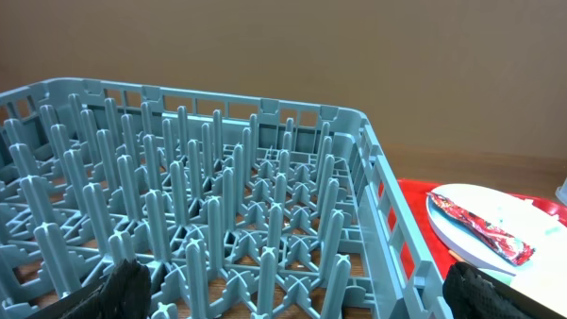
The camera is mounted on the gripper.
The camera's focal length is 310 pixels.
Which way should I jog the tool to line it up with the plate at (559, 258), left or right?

From what I can see, right.

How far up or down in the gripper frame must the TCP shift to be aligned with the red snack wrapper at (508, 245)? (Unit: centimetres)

The gripper should go 16.6 centimetres down.

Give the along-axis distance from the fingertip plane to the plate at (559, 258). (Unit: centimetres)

20.9 centimetres or so.

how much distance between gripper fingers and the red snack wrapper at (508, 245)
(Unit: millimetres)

366 millimetres away.

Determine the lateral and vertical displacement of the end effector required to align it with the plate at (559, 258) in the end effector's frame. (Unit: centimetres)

The gripper should go 31.1 centimetres right and 18.0 centimetres down.

